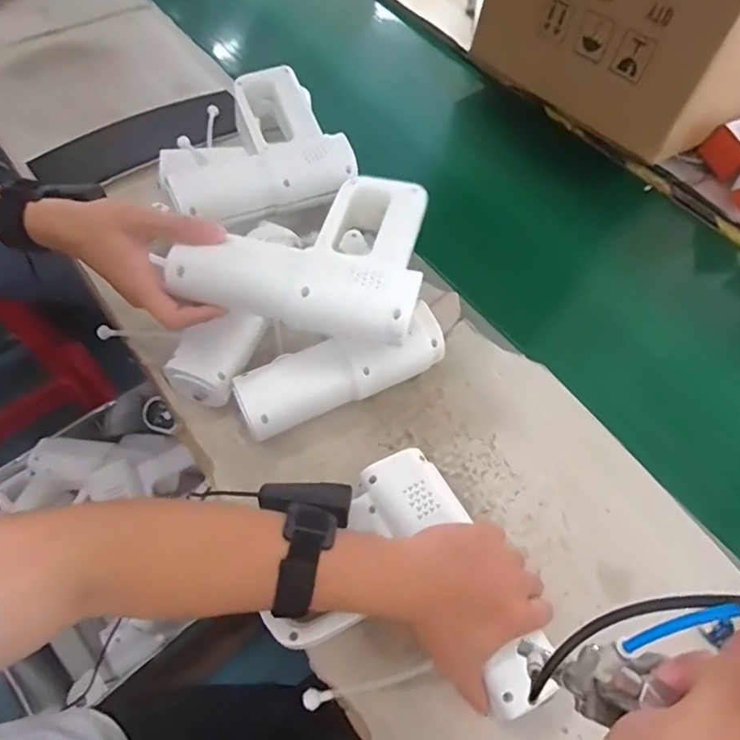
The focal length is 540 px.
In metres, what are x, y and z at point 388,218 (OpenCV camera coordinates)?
(0.018, -0.146, 0.522)

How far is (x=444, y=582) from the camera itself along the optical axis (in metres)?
0.382

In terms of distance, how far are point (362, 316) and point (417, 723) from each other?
37.7 centimetres

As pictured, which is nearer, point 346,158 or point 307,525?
point 307,525

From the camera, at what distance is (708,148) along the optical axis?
81.9 centimetres

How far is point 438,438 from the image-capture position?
1.812 feet

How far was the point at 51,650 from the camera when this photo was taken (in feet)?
2.440

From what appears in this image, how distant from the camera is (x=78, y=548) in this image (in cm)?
33.3

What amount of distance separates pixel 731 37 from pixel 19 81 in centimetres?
96.7

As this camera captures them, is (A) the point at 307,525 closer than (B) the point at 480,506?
Yes

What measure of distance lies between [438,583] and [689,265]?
2.574ft

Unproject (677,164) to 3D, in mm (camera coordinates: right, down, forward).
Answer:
(467, -312, 824)

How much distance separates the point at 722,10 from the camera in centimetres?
62.3

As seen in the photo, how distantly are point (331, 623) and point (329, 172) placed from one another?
462mm

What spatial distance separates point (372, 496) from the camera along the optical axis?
0.463 meters

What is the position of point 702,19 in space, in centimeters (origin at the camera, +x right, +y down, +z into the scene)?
(39.3, -41.4, 63.9)

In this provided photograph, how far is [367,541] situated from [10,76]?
89.6 cm

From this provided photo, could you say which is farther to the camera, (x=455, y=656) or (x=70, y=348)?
(x=70, y=348)

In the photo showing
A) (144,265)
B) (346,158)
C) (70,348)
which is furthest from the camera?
(70,348)

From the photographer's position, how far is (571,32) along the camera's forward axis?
76.4 centimetres

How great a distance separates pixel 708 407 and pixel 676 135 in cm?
47.3

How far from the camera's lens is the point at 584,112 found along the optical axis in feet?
2.599

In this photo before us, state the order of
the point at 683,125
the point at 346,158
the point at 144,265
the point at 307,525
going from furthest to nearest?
1. the point at 683,125
2. the point at 346,158
3. the point at 144,265
4. the point at 307,525
